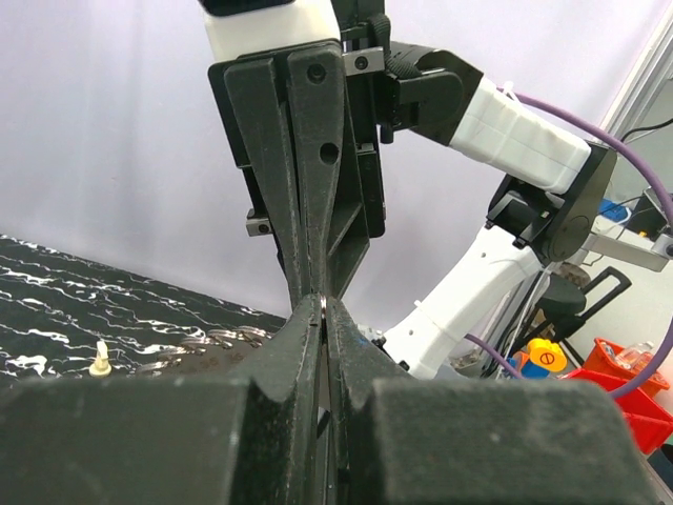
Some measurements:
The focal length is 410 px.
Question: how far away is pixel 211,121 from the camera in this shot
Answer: 64.8 cm

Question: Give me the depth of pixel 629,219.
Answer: 283.8 cm

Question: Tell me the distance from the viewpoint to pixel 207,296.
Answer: 74.4 cm

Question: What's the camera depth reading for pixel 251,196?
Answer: 23.0 cm

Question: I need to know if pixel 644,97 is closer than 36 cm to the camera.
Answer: Nope

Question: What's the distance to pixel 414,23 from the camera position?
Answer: 60.3 cm

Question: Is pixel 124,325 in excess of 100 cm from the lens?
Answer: Nope

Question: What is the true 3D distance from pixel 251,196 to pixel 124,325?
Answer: 47.5 cm

